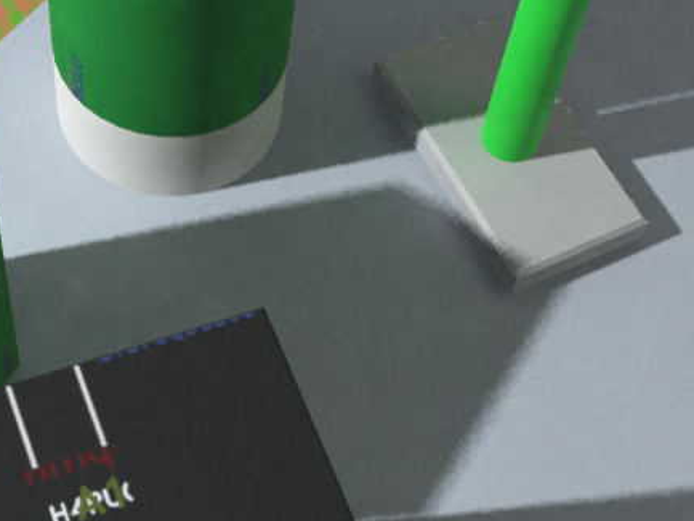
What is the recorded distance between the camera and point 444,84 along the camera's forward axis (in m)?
0.657

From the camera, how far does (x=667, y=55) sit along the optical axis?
2.278 ft

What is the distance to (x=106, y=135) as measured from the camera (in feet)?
2.003

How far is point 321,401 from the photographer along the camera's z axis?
0.599 meters

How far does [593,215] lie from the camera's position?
24.93 inches

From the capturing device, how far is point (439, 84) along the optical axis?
65.7 cm

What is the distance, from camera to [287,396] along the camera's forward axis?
16.37 inches
